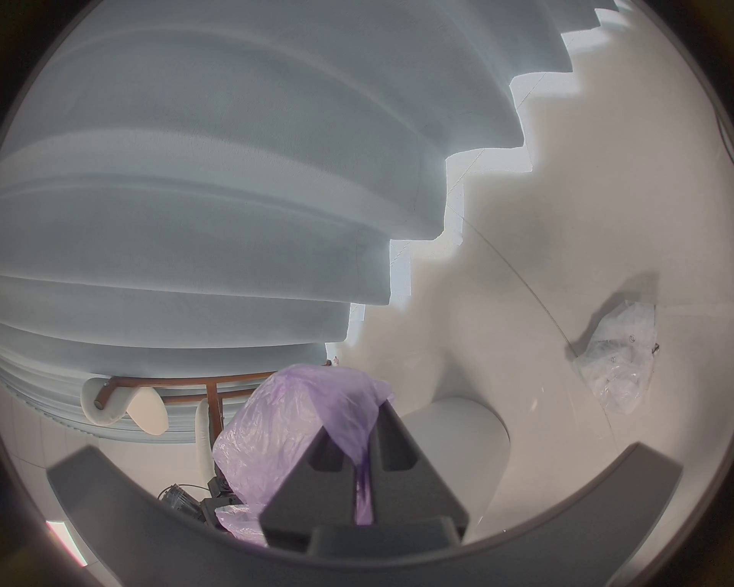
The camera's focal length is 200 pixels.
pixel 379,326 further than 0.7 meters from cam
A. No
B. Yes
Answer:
A
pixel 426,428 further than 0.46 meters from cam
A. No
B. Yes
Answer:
A
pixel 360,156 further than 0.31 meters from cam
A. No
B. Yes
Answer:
A
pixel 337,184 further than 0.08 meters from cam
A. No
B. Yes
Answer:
B
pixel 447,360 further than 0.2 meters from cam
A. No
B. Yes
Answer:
B
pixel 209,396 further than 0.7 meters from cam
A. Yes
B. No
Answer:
B
